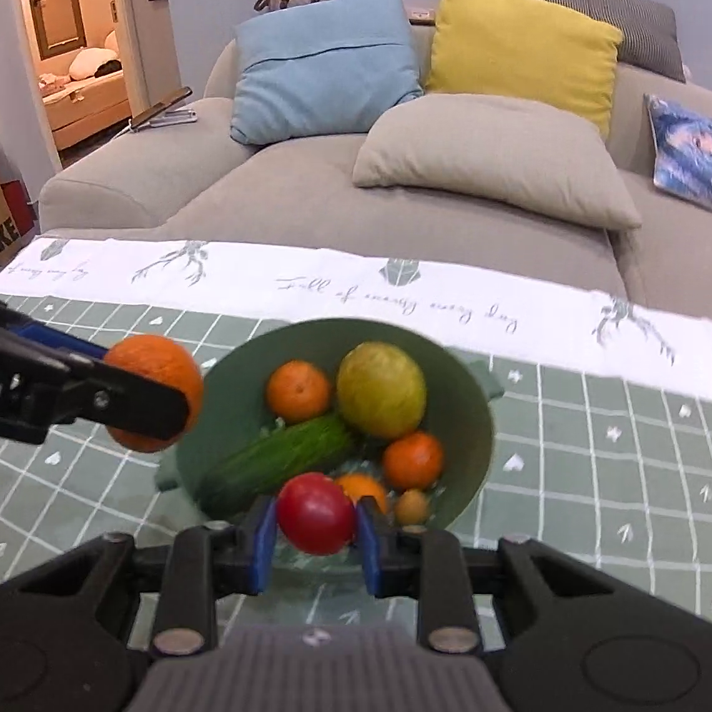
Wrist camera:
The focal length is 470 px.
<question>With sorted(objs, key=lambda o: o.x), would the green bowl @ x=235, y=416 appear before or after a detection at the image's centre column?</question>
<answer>before</answer>
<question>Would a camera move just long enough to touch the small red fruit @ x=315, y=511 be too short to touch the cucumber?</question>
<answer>yes</answer>
